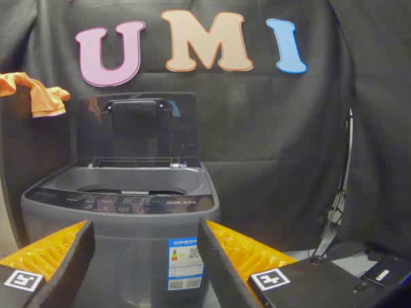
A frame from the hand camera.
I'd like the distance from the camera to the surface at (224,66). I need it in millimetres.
757 mm
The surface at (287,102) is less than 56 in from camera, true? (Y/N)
Y
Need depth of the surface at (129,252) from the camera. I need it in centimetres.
32.4 cm
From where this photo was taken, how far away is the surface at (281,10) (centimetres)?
75.8 cm
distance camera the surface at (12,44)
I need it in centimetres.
54.0 cm
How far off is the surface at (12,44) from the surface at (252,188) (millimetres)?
1211 mm
